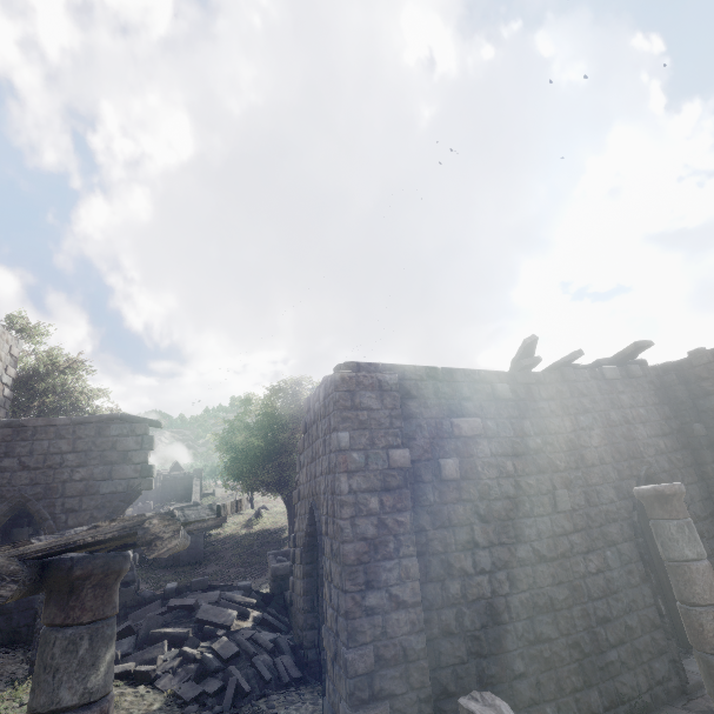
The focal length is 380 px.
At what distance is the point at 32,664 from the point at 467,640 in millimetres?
10752

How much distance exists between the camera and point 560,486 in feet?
27.0

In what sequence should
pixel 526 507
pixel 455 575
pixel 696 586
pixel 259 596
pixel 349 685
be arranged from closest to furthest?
pixel 696 586 → pixel 349 685 → pixel 455 575 → pixel 526 507 → pixel 259 596

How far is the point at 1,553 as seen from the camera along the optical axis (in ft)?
8.28

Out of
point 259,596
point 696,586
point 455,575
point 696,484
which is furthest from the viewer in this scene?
point 259,596

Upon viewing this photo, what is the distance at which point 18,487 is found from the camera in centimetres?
1054

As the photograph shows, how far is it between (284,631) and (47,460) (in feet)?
28.5

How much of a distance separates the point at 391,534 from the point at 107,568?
444cm

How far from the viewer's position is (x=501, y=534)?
730 centimetres

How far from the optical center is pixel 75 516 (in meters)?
10.7

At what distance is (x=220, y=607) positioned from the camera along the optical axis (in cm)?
1151

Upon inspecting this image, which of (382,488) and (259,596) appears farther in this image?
(259,596)

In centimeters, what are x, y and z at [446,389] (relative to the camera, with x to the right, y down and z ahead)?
(197, 76, 819)

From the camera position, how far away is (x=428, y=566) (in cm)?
662

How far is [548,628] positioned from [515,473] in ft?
9.16

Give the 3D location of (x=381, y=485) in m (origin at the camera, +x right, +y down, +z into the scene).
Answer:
(0.44, 2.27, 6.53)

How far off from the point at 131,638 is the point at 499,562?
1019 centimetres

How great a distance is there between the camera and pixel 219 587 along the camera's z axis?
1347 centimetres

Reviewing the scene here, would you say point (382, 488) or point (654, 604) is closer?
point (382, 488)

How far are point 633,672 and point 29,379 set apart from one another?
23.3m

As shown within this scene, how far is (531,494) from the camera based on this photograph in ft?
25.9

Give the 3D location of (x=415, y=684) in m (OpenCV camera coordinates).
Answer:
(0.90, 5.00, 5.62)

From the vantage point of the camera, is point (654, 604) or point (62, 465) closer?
point (654, 604)
